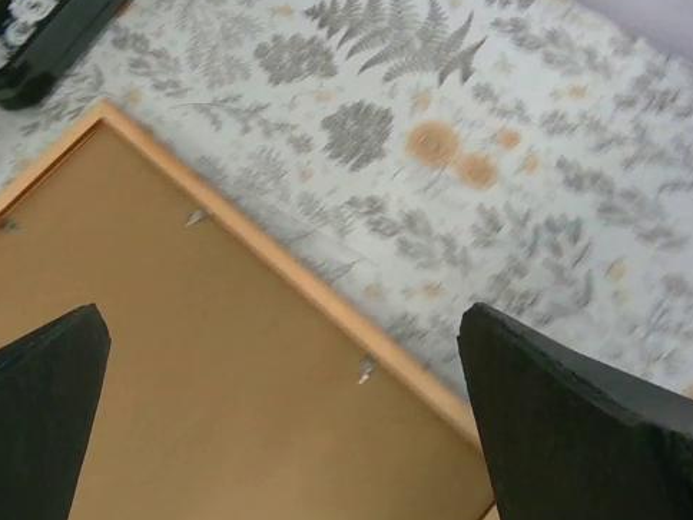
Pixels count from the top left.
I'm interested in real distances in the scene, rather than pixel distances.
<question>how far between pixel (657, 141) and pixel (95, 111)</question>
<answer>44.3 cm</answer>
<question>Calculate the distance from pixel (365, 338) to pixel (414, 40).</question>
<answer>26.0 cm</answer>
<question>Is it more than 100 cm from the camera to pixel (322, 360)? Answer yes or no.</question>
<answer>no</answer>
